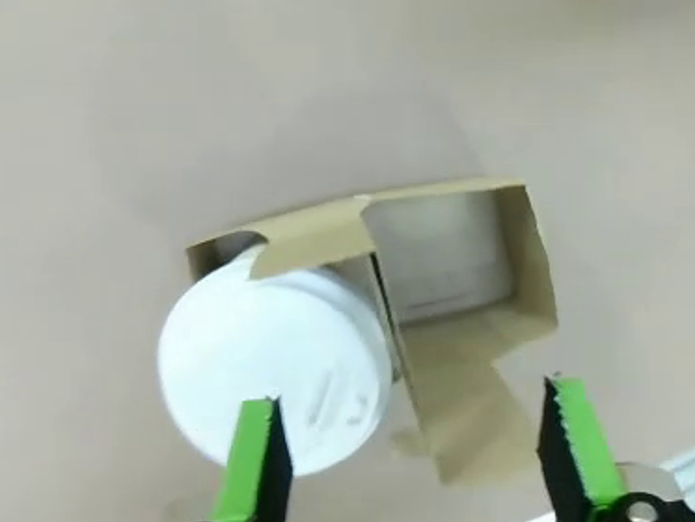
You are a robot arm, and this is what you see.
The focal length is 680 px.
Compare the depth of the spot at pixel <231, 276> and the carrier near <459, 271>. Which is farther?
The carrier near <459, 271>.
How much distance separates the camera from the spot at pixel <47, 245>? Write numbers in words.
Four hundred fourteen millimetres.
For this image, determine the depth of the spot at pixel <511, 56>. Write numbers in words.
Four hundred eight millimetres.
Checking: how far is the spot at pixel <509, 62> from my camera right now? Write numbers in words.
Four hundred eight millimetres.
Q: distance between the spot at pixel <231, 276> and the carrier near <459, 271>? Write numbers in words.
Two hundred ten millimetres.
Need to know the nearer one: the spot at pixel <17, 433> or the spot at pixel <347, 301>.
The spot at pixel <347, 301>.
